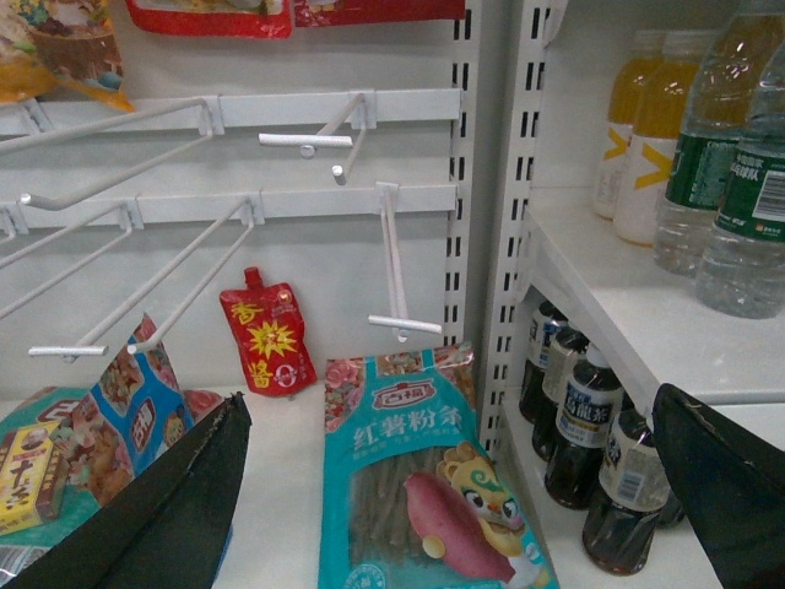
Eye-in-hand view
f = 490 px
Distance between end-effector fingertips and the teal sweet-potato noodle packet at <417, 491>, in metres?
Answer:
0.390 m
